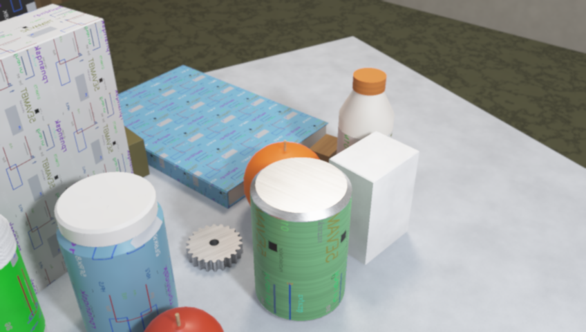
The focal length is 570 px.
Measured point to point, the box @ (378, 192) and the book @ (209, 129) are 10.0 inches apart.
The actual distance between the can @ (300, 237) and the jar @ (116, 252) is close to 4.8 inches.
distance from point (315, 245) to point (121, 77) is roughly 103.4 inches
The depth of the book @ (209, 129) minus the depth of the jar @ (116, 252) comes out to 10.8 inches.
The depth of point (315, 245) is 15.7 inches.
